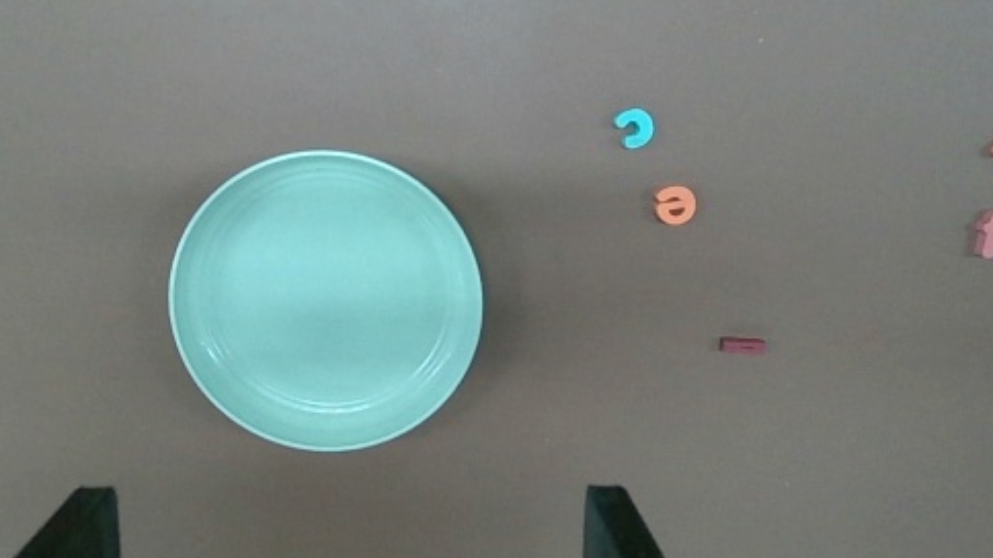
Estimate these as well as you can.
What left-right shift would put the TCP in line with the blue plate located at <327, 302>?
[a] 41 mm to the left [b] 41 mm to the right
[a] 41 mm to the left
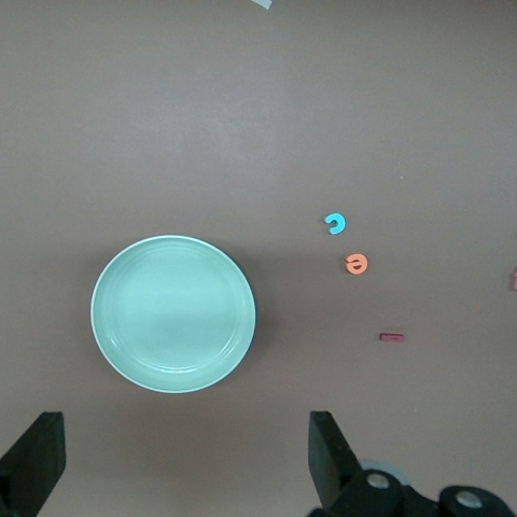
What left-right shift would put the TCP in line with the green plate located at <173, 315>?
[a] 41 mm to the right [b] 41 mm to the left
[b] 41 mm to the left
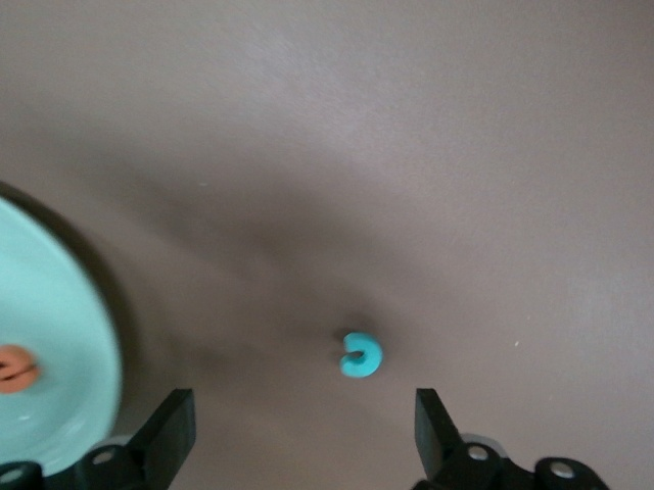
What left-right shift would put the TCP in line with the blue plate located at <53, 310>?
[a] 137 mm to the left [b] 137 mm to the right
[a] 137 mm to the left
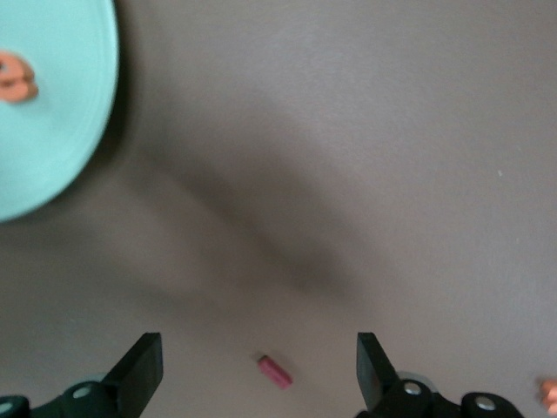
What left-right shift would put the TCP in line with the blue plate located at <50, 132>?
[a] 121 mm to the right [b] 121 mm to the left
[b] 121 mm to the left
